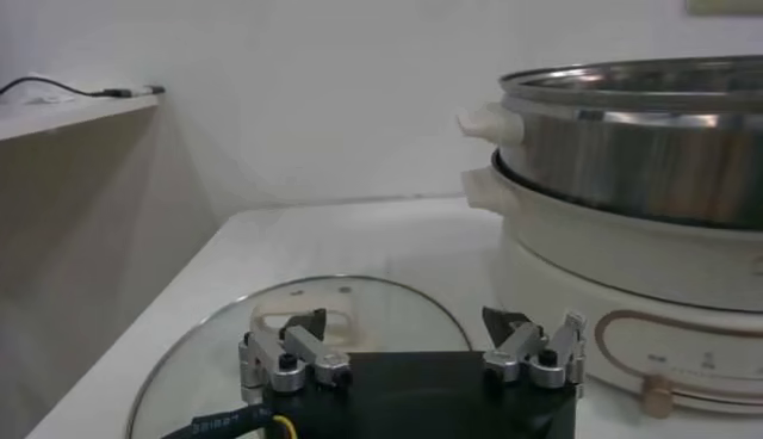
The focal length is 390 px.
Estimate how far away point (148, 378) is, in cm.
34.2
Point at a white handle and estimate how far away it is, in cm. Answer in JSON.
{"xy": [491, 124], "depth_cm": 30.1}
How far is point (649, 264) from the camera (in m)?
0.25
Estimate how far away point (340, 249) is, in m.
0.54
